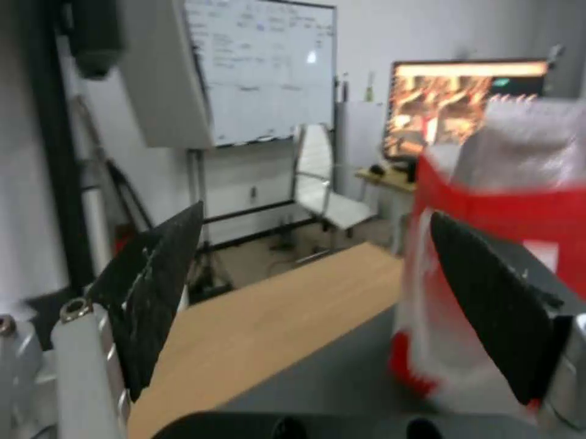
**Question:** What's the range from the camera to the spot at <452, 20>? Tell me briefly.
**Answer:** The scene depth at the spot at <452, 20> is 4.02 m.

**Question:** Please report the distance between the lens and the spot at <273, 200>. Use a full sentence.
**Answer:** The spot at <273, 200> appears at a camera distance of 3.32 m.

**Question:** Which is at a greater distance from the camera, the spot at <140, 294> or the spot at <421, 407>? Use a full sentence.
**Answer:** Between the spot at <140, 294> and the spot at <421, 407>, the greater distance from the camera belongs to the spot at <421, 407>.

**Question:** How far is the spot at <207, 28> from where the picture was taken? Use a full sentence.
**Answer:** In this image, the depth of the spot at <207, 28> is roughly 2.44 m.

